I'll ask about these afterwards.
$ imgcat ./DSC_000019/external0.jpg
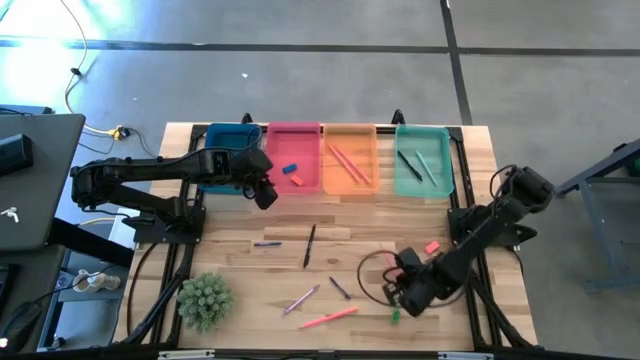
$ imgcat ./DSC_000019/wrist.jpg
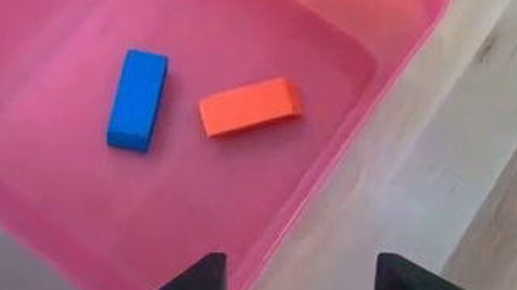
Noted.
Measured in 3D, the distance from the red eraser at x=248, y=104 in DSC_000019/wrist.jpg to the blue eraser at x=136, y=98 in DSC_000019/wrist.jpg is 0.055 m.
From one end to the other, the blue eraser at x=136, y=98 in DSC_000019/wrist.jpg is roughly 0.049 m.
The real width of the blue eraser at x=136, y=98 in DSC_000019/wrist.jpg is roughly 0.022 m.
